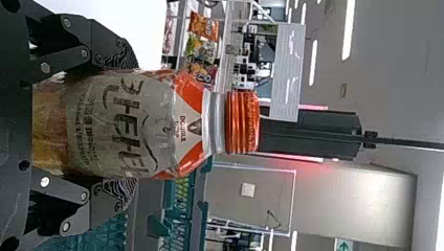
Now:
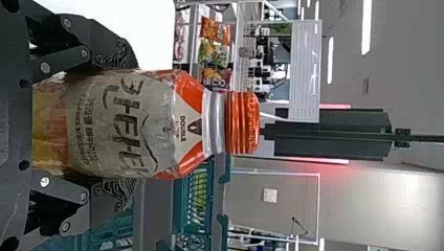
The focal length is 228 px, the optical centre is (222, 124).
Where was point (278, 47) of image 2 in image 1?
[264, 46]
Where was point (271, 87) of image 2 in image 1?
[255, 84]
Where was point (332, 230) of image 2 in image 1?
[304, 224]
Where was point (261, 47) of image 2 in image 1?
[247, 44]
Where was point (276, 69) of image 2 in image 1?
[261, 67]
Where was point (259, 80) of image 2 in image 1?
[243, 76]
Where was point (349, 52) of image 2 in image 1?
[330, 57]
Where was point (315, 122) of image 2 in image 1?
[294, 122]
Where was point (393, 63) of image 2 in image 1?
[369, 70]
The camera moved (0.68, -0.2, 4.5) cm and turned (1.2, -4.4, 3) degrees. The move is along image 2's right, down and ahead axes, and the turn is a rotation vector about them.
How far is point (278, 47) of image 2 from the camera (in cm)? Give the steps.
Same point in image 1: (264, 46)
Lens distortion: small
With the camera's turn undone = (264, 46) rotated by (-1.2, 4.4, -3) degrees = (278, 47)
Parallax in x = 278 - 278 = 0 px, too small to triangulate
Depth by eye ~ 805.4 cm
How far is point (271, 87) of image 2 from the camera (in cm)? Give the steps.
Same point in image 1: (255, 84)
Lens distortion: small
With the camera's turn undone = (255, 84) rotated by (-1.2, 4.4, -3) degrees = (271, 86)
Parallax in y = 86 - 87 = -1 px, too small to triangulate
Depth by eye ~ 796.0 cm
